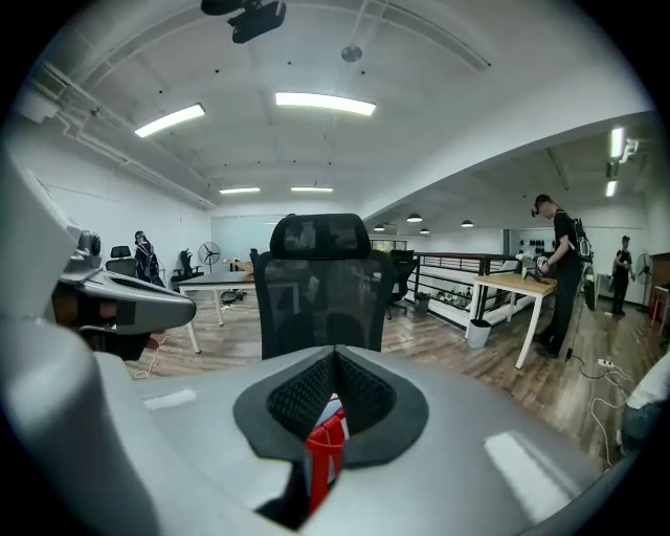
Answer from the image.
Input: depth check: the point at <426, 148> beyond the point at <375, 125>?
Output: No
Input: how far between the point at <326, 294> and the point at <304, 165>
Output: 5.04 metres
Input: farther from camera: the point at <343, 229> or the point at <198, 258>?
Output: The point at <198, 258>
Input: What distance separates the point at <304, 165> from the camera?
Output: 4.31 metres
Input: Please report the distance between the lens and the point at <453, 363>.
Output: 1.14 metres
Input: Depth of the point at <326, 294> from the viewer?
Output: 0.56 metres
